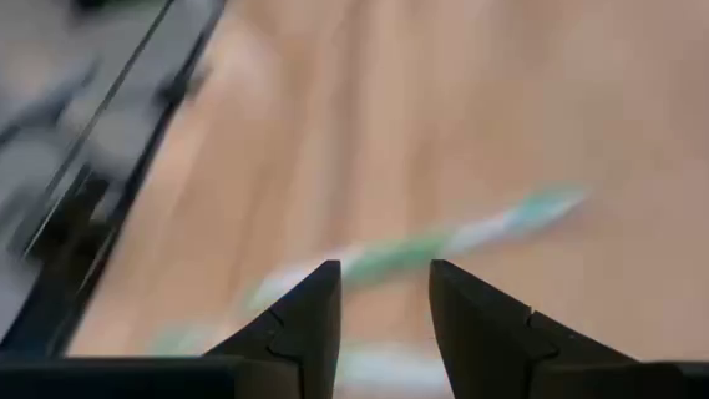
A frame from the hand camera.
| the loose toothbrushes near (x=444, y=243) left or right of hand | right |
| fingers to the loose toothbrushes near (x=444, y=243) forward along the tool axis | 9.8 centimeters |
